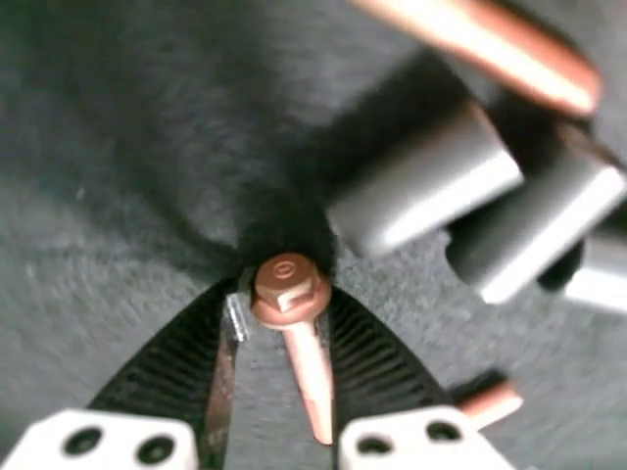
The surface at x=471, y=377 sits 12.9 cm from the camera.
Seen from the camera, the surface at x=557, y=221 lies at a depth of 7.8 cm.
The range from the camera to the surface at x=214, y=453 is 8.4 cm.
